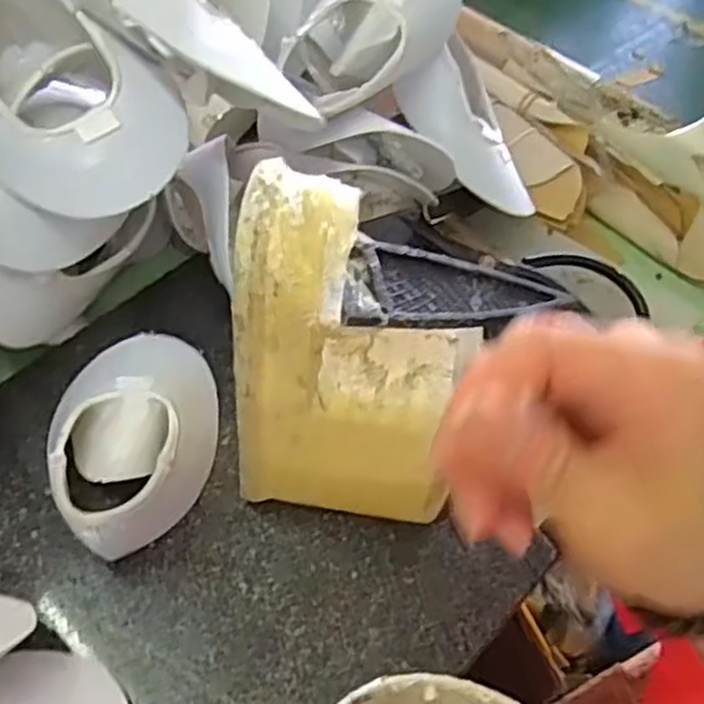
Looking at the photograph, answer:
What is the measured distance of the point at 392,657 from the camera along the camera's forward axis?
413mm

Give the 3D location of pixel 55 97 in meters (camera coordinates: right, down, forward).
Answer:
(-0.198, -0.169, 0.500)

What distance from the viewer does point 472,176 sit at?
54.3cm

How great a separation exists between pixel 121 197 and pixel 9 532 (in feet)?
0.694

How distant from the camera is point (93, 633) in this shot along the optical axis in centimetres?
41.1

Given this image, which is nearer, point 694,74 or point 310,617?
point 310,617

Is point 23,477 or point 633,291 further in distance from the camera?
point 633,291

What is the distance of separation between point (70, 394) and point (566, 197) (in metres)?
0.413

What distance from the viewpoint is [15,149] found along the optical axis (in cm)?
43.7

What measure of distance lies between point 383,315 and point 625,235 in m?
0.365

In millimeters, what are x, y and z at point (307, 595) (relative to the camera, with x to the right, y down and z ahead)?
(-25, 138, 430)

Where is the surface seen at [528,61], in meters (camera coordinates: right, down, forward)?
(0.152, -0.251, 0.656)

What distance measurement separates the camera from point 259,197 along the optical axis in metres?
0.315

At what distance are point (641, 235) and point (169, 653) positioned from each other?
1.558 feet

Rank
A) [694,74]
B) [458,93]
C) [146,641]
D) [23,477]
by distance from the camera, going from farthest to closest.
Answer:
[694,74] > [458,93] > [23,477] > [146,641]

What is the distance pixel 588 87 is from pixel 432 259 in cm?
35.1

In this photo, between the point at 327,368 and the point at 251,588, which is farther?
the point at 251,588

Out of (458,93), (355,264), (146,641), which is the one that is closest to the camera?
(355,264)

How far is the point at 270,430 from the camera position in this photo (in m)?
0.381

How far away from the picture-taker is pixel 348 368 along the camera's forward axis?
1.234 feet

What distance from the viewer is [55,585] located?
427 millimetres

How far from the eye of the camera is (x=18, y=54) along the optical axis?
480mm

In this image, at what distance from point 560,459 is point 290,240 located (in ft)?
0.537
